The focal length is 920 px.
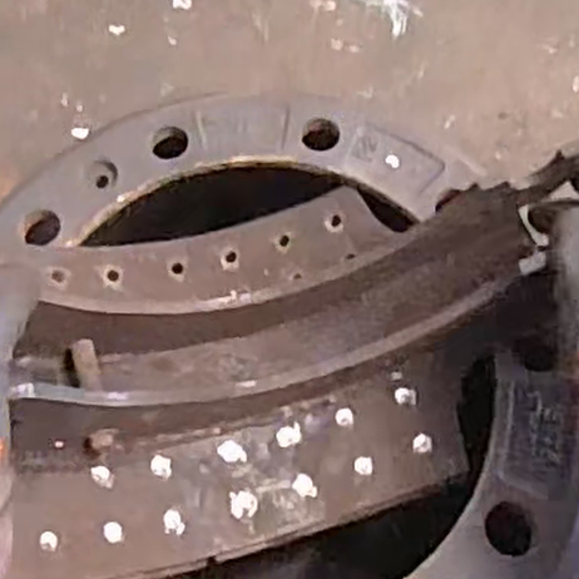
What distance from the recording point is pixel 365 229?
603 millimetres

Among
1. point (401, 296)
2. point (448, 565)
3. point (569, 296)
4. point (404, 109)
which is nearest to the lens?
point (569, 296)

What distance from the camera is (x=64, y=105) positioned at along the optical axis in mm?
934

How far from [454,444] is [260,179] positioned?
11.64 inches

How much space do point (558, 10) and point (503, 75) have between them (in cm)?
10.7

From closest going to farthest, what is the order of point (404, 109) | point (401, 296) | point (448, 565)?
point (448, 565)
point (401, 296)
point (404, 109)

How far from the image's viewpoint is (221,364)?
57.4cm

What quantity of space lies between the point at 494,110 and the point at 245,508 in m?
0.545

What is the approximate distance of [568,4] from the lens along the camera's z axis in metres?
0.969

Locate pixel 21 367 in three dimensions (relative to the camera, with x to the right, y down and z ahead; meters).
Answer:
(-0.145, 0.041, 0.503)

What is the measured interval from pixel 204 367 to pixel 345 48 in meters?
0.518

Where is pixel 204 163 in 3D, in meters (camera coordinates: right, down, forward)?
(-0.057, -0.086, 0.613)

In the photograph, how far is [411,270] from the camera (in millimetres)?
561

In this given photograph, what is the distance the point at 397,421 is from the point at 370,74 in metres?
0.497

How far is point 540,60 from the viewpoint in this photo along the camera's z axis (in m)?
0.949

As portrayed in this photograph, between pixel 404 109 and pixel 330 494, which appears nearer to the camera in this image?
pixel 330 494

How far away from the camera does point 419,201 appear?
58.8 cm

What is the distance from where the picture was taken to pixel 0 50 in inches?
38.11

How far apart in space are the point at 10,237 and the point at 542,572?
36.9 cm

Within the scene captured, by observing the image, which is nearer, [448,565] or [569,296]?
[569,296]

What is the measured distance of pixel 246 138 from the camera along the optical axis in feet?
2.033

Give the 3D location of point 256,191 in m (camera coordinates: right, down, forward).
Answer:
(-0.028, -0.083, 0.757)
